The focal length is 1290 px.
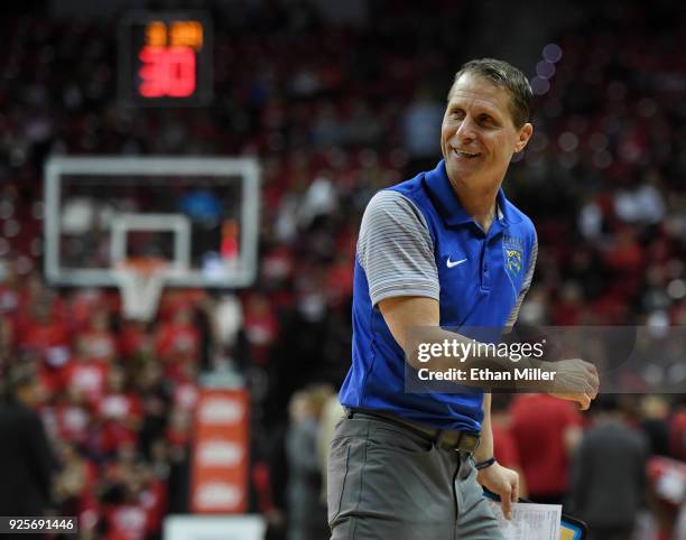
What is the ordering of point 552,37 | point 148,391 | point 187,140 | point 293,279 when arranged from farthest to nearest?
point 552,37, point 187,140, point 293,279, point 148,391

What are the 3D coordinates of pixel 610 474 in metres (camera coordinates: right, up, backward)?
(1.93, -1.48, -9.28)

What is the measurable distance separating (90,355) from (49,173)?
13.1ft

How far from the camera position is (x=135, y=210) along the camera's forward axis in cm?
1688

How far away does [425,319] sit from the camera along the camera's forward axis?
297 centimetres

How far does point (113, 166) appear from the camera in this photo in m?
17.1

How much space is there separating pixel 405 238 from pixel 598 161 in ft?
59.7

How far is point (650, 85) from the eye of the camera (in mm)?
23094

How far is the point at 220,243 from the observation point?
54.3 ft

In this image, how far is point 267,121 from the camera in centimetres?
2205

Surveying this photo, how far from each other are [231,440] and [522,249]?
8.18m

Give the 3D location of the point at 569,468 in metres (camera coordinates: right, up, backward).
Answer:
(1.70, -1.49, -9.61)

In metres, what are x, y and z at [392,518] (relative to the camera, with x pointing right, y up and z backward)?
(0.12, -0.59, -3.05)

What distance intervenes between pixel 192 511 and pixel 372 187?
8740 millimetres

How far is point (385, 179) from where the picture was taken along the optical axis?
19.4 metres

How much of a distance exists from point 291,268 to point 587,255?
398 cm

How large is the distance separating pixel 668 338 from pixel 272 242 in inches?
580

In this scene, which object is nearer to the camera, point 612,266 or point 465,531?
point 465,531

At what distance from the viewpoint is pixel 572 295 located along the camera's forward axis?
1598 cm

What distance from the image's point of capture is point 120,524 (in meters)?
10.2

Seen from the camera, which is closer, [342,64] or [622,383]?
[622,383]

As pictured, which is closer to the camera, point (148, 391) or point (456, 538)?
point (456, 538)

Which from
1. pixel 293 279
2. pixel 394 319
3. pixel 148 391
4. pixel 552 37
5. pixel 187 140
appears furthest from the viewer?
pixel 552 37
